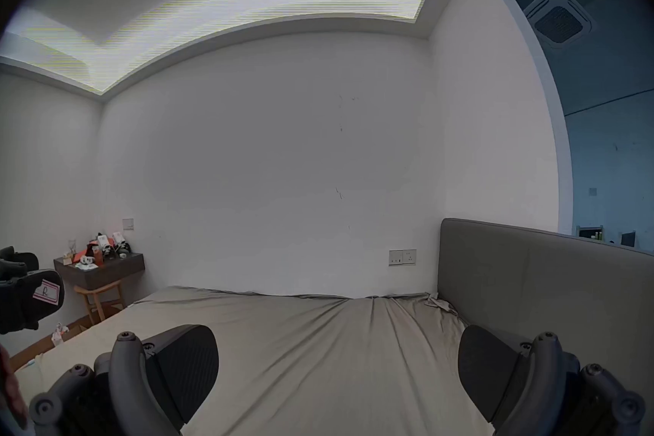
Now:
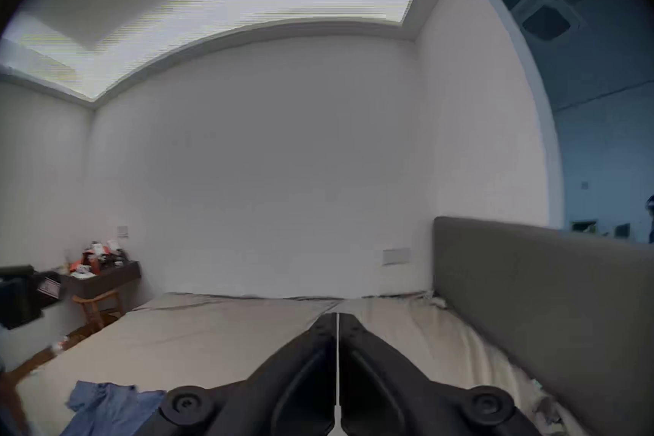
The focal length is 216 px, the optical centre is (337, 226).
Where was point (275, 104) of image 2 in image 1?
[284, 100]
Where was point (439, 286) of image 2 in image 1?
[444, 289]
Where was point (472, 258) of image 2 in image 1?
[479, 262]
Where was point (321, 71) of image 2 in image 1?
[331, 68]
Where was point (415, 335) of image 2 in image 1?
[419, 338]
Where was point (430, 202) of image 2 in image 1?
[438, 203]
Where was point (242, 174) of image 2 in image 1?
[249, 170]
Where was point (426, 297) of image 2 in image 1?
[430, 299]
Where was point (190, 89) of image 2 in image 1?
[199, 83]
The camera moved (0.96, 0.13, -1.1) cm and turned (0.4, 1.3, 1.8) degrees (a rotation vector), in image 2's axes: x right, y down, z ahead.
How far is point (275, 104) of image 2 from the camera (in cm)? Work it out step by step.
Match in image 1: (284, 100)
Lens distortion: too large to triangulate
Depth by eye: about 121.4 cm
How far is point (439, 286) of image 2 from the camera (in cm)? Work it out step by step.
Match in image 1: (444, 289)
Lens distortion: too large to triangulate
Depth by eye: about 119.0 cm
